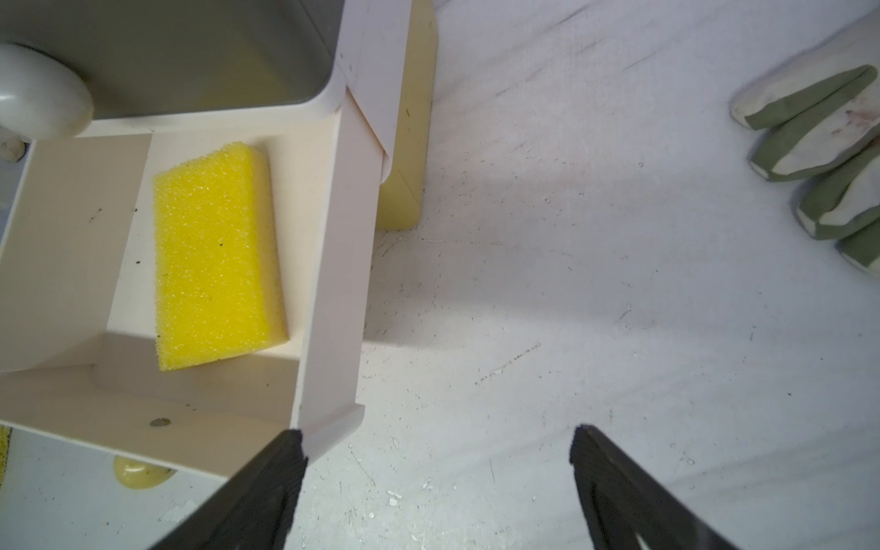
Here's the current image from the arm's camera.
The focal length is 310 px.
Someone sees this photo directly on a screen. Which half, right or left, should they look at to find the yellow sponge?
left
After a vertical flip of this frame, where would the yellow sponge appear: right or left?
left
